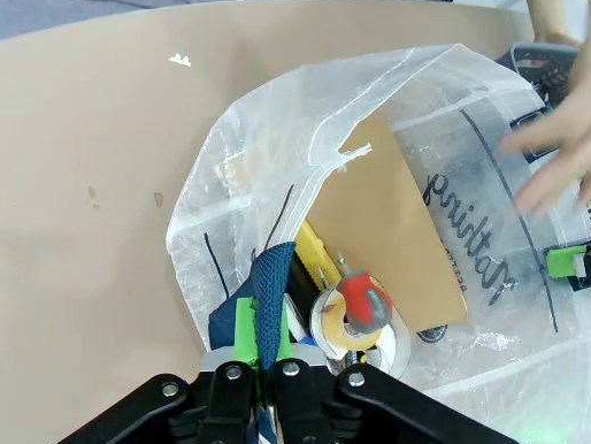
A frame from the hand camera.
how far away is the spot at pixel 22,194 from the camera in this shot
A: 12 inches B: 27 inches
A
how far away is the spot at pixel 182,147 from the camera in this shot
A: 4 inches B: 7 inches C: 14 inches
C
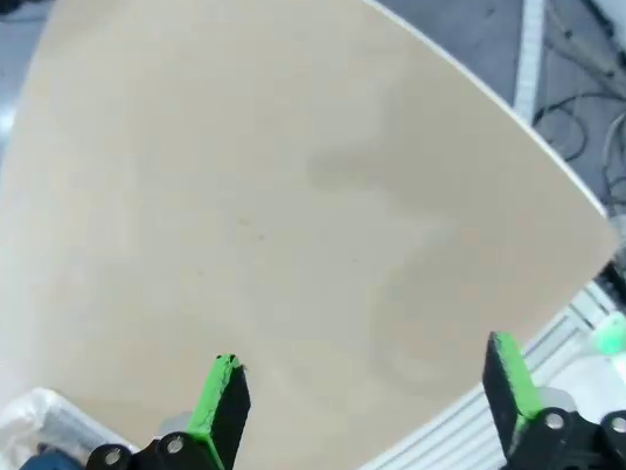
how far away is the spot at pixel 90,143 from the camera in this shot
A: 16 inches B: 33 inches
A
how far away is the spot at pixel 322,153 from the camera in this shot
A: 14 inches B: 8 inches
A
